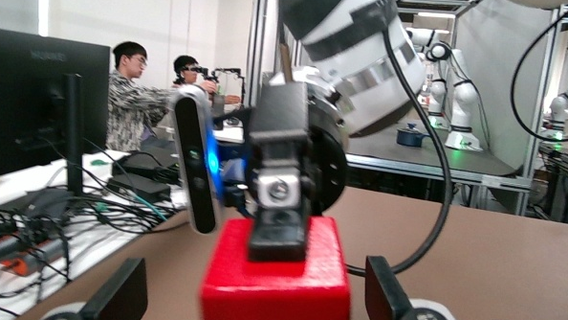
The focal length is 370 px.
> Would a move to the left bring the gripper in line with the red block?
no
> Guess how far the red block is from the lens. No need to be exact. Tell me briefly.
In camera coordinates, the red block has a depth of 16cm.
